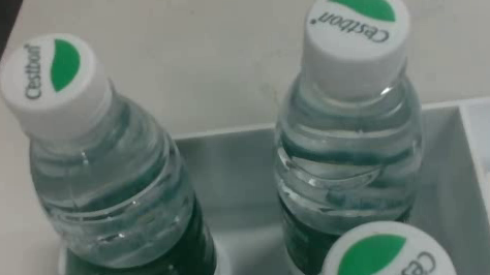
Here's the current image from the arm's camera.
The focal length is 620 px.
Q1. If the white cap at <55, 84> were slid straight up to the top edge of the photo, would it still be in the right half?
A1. no

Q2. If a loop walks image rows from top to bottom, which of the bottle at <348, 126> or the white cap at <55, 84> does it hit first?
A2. the white cap

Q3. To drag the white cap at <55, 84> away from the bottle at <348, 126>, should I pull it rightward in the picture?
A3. no

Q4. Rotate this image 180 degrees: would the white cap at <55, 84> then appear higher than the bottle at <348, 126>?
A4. no

